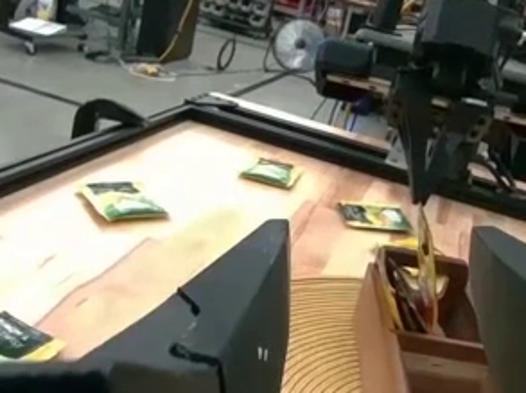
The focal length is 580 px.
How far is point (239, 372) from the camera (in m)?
0.067
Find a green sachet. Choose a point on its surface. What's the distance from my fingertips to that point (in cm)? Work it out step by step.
Where the fingertips would meet: pixel (389, 248), depth: about 11.0 cm
Green sachet: pixel (277, 174), depth: about 64.9 cm
Forward = object depth - fingertip depth = 64.9 - 11.0 = 53.9 cm
Right of the fingertips: about -7.5 cm
Down from the fingertips: about 1.2 cm
Distance = sqrt(forward^2 + right^2 + down^2) = sqrt(53.9^2 + (-7.5)^2 + 1.2^2) = 54.4 cm
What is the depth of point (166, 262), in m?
0.448
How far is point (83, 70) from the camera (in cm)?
316.1
